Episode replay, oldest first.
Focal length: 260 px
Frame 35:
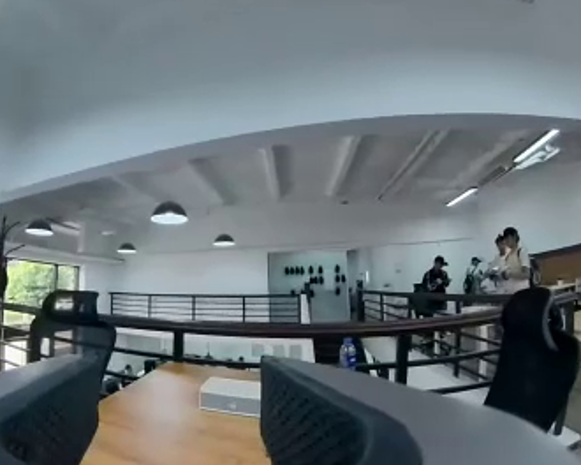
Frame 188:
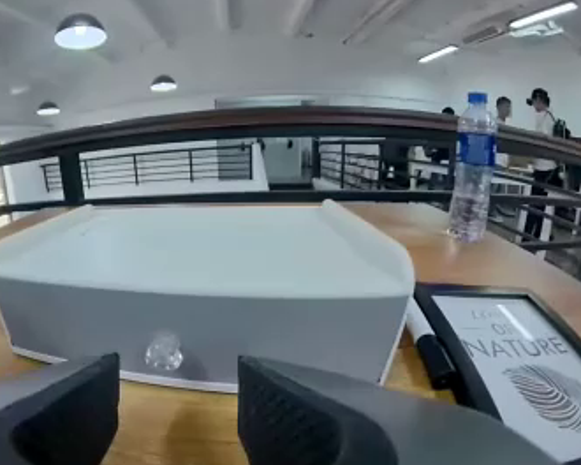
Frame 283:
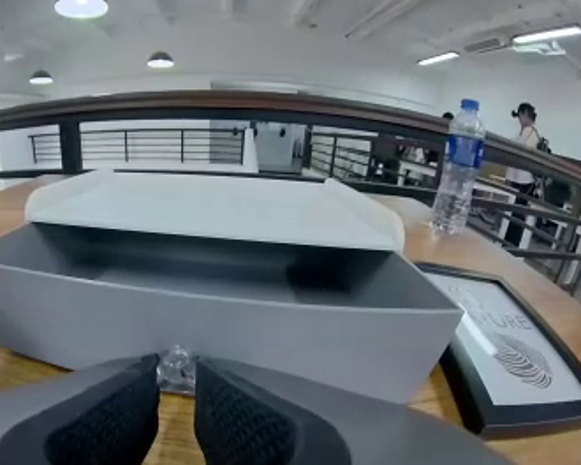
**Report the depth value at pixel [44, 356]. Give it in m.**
0.09m.

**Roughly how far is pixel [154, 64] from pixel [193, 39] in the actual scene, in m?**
1.14m.

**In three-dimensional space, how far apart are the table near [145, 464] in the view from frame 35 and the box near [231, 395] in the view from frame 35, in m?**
0.40m.

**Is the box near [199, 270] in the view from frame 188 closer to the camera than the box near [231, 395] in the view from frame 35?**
Yes.

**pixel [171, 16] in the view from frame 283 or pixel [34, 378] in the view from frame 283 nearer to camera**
Pixel [34, 378] in the view from frame 283.

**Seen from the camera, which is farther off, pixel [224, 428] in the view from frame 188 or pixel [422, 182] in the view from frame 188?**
Pixel [422, 182] in the view from frame 188.

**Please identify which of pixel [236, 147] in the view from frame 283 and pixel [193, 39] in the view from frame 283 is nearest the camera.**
Pixel [193, 39] in the view from frame 283.

